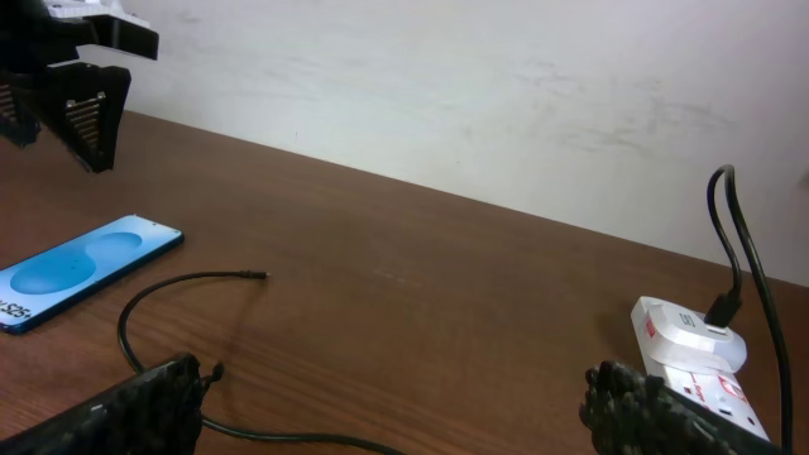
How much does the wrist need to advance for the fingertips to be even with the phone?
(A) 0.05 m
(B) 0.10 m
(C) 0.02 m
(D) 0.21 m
D
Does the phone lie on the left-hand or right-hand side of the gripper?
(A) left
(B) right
A
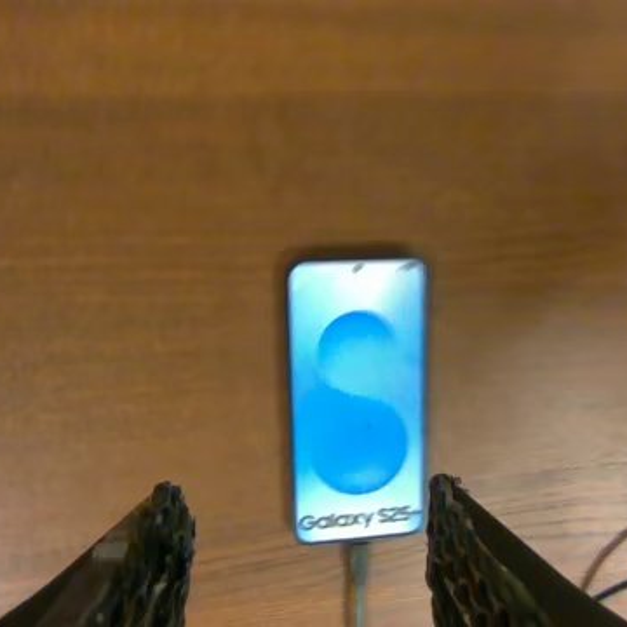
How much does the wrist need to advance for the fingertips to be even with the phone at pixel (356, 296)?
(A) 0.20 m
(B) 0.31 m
A
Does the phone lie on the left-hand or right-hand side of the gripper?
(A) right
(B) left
A
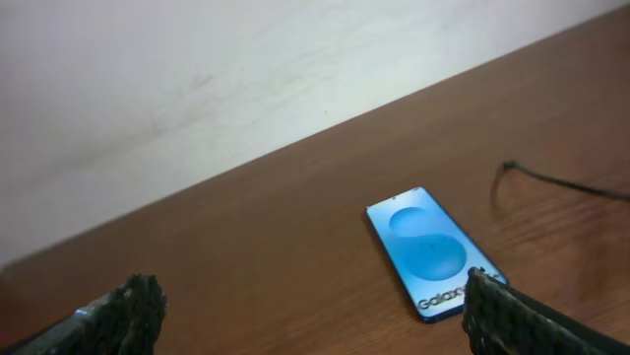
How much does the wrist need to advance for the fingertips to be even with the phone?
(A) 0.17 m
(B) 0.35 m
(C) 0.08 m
A
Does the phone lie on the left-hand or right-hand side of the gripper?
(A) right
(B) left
A
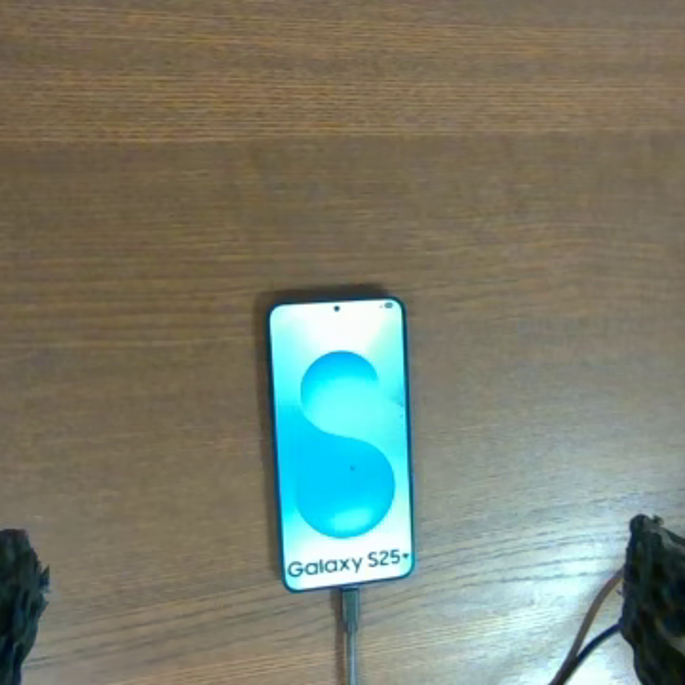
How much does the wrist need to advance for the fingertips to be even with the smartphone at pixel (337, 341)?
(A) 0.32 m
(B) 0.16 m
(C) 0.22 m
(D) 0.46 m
C
